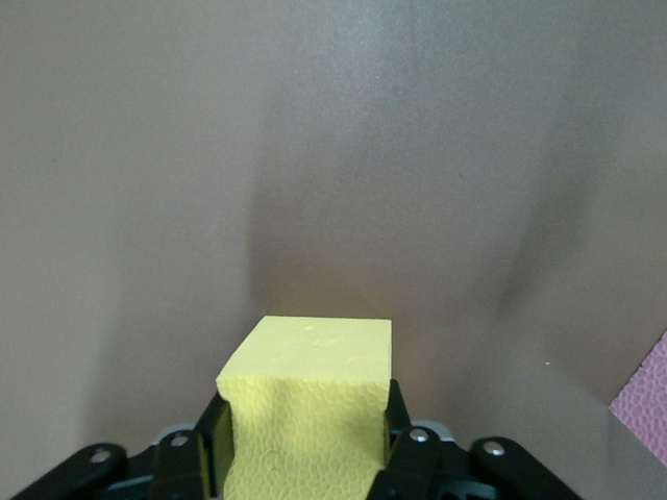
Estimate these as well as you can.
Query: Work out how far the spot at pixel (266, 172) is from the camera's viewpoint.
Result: 18.1 centimeters
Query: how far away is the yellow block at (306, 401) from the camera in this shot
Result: 13.3 centimeters
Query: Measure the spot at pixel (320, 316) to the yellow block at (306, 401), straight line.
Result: 6.0 centimeters
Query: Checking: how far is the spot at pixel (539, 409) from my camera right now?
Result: 18.6 centimeters
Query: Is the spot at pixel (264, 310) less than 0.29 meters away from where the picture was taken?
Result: yes
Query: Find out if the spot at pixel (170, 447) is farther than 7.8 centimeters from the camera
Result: yes
